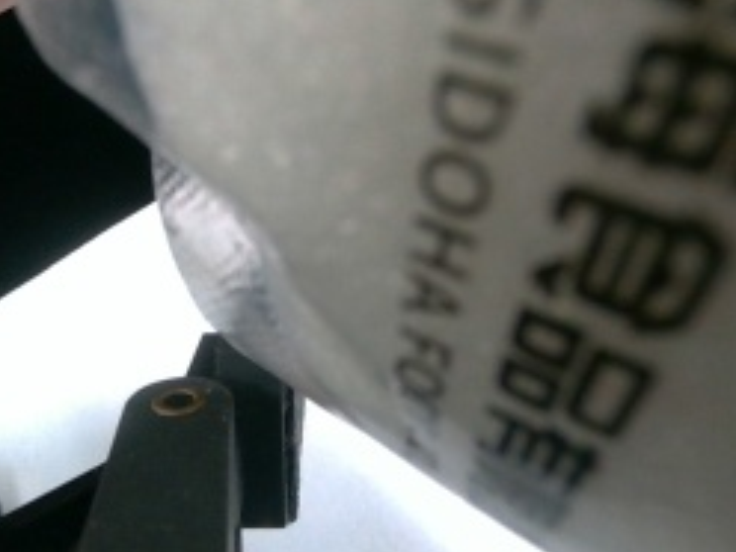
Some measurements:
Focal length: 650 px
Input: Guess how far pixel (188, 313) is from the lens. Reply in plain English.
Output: It's 11.8 inches away.
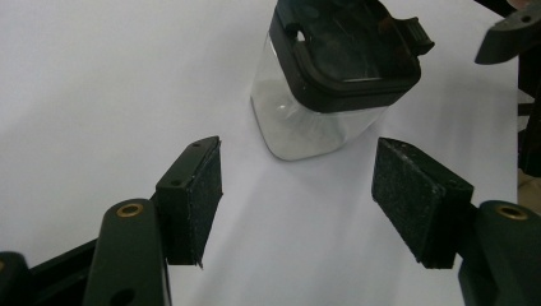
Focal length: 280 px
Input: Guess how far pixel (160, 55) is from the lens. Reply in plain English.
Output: It's 8.8 inches away.
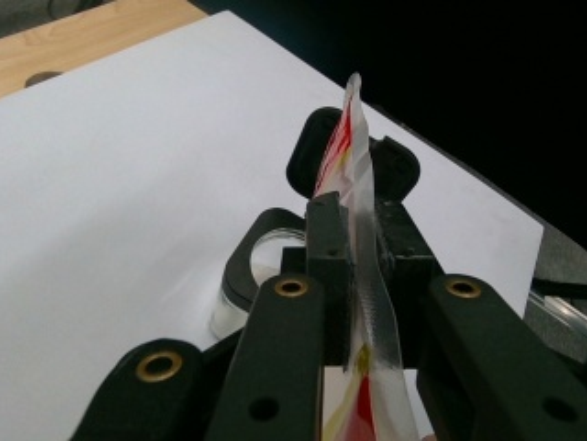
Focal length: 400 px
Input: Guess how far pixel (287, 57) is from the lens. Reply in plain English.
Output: It's 20.4 inches away.
